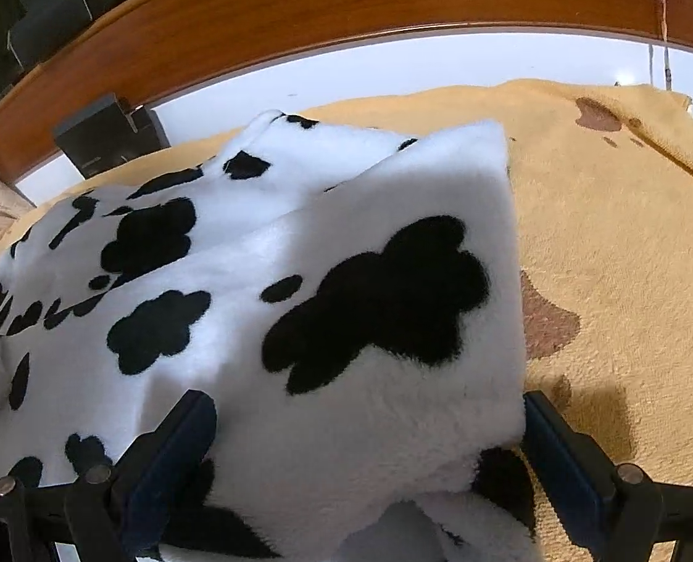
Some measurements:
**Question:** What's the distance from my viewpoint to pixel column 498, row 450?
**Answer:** 8.6 cm.

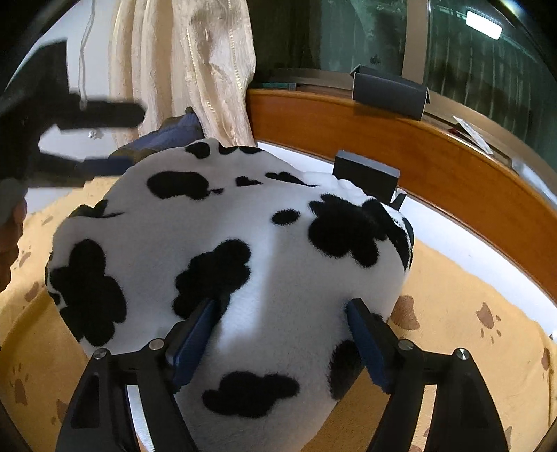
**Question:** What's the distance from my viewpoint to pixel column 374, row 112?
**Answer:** 25.5 cm.

